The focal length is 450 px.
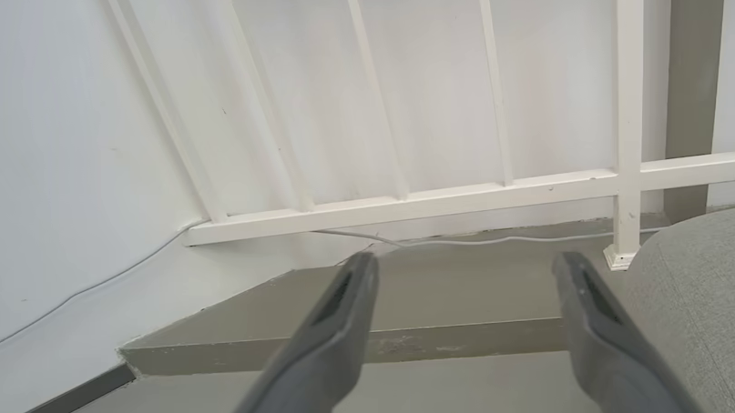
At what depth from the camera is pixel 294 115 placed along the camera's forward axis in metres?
1.014

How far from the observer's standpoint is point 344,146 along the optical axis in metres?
1.052

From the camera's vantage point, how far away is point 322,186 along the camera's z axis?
109.2 centimetres

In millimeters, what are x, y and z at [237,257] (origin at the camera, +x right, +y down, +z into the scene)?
(-278, 115, 1035)

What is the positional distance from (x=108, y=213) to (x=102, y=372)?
1.077 feet

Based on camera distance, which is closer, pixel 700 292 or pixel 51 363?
pixel 700 292

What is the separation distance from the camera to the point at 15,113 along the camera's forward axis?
81.0cm

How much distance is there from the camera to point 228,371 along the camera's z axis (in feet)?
3.009

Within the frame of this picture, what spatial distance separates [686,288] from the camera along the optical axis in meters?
0.318

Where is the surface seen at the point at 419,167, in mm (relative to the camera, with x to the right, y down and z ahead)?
(123, -89, 1044)

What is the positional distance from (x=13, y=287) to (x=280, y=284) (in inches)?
17.94

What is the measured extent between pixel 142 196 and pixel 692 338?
919 mm

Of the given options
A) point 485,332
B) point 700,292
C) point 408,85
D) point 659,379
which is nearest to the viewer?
point 659,379

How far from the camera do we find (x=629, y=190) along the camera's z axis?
0.682 meters

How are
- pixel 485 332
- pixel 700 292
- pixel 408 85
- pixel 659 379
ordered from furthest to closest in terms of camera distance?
pixel 408 85 > pixel 485 332 > pixel 700 292 > pixel 659 379

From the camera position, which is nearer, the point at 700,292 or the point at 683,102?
the point at 700,292

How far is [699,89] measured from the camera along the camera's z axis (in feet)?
2.471

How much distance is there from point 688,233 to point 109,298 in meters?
0.981

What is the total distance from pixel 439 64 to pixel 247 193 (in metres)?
0.489

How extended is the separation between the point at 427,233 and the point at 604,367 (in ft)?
3.236

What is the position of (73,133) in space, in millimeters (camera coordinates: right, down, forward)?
(-493, -123, 851)

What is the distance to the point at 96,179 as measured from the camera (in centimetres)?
88.1

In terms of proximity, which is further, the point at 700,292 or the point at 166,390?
the point at 166,390
